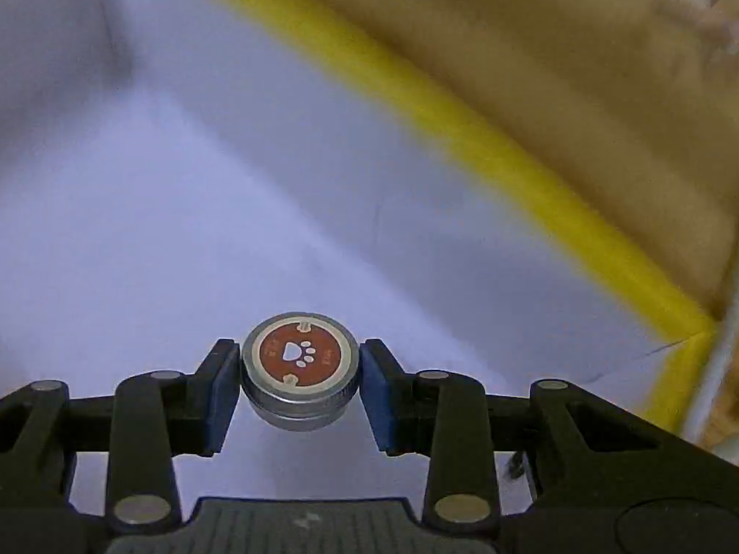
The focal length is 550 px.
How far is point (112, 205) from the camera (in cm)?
25.0
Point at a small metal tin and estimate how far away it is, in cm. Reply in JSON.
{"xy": [301, 361], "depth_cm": 12.2}
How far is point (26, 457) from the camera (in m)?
0.06
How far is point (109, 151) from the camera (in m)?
0.26
